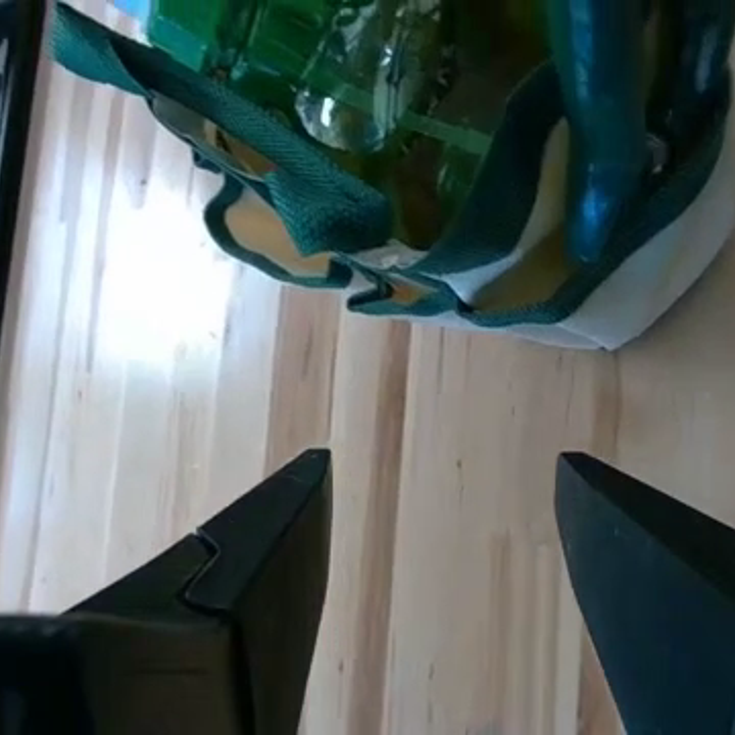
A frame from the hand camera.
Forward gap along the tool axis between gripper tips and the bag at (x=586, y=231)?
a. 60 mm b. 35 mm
a. 60 mm
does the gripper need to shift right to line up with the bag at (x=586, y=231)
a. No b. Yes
b. Yes
